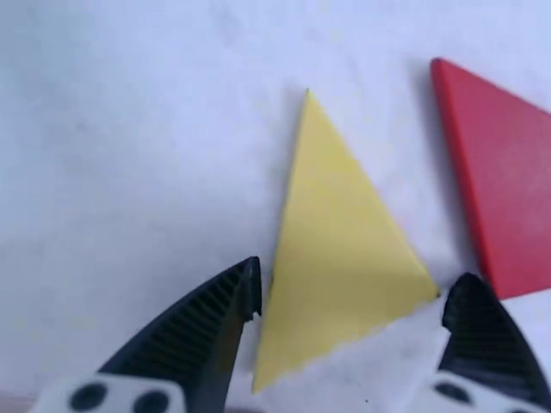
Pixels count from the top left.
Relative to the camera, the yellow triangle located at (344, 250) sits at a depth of 0.12 m.
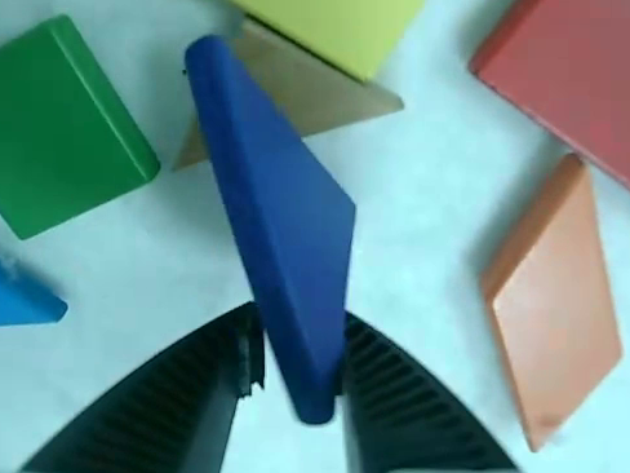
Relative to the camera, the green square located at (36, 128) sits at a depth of 0.11 m.
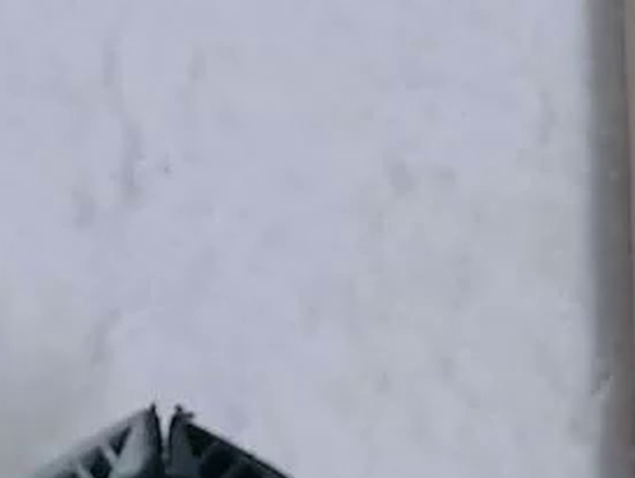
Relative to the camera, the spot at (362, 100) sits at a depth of 0.20 m.
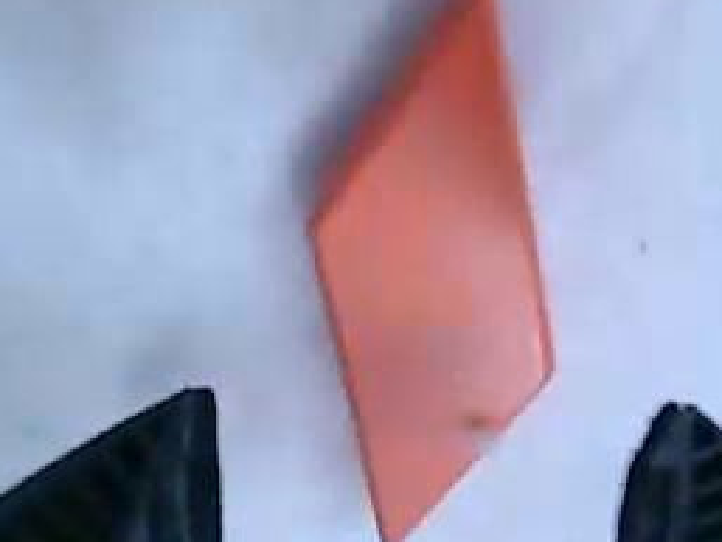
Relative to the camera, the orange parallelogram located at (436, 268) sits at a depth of 0.16 m.
